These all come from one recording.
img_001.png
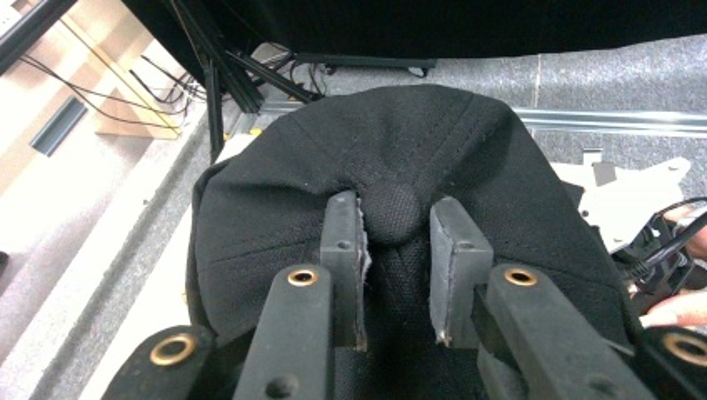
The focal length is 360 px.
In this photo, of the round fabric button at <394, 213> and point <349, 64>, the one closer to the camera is the round fabric button at <394, 213>.
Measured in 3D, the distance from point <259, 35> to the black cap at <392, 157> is 1.552 m.
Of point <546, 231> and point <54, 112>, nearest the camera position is point <546, 231>.
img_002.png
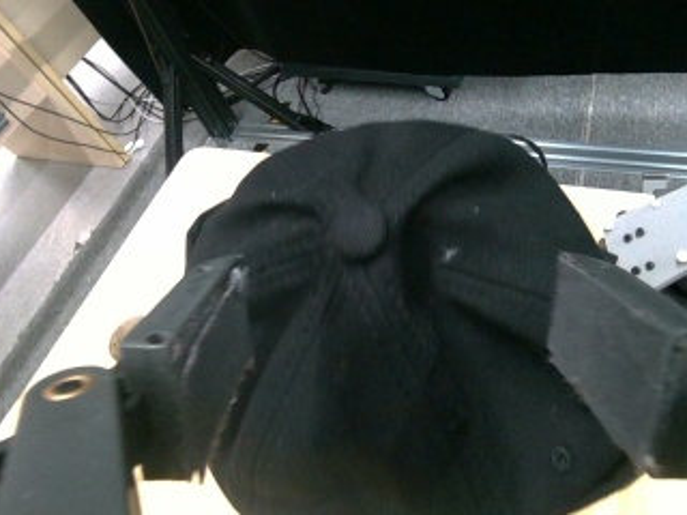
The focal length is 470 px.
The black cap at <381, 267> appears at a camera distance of 0.134 m.
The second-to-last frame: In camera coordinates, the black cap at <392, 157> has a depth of 0.131 m.
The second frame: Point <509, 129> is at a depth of 1.280 m.
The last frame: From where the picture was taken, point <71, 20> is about 1.383 m away.
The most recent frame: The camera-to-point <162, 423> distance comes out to 0.072 m.
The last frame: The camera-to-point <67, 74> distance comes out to 1.421 m.
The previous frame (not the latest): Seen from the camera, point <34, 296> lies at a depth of 1.366 m.
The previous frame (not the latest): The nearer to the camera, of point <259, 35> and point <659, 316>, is point <659, 316>.
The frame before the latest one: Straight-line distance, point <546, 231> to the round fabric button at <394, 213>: 0.052 m.
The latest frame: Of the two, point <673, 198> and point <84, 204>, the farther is point <84, 204>.
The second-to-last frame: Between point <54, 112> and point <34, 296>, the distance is 0.720 m.
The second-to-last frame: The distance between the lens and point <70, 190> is 1.630 m.
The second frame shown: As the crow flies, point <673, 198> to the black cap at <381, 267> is 0.198 m.
